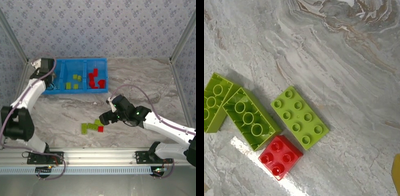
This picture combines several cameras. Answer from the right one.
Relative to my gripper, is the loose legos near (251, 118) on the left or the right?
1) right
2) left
2)
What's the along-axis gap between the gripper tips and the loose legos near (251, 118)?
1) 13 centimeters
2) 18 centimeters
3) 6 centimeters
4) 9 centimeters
1)
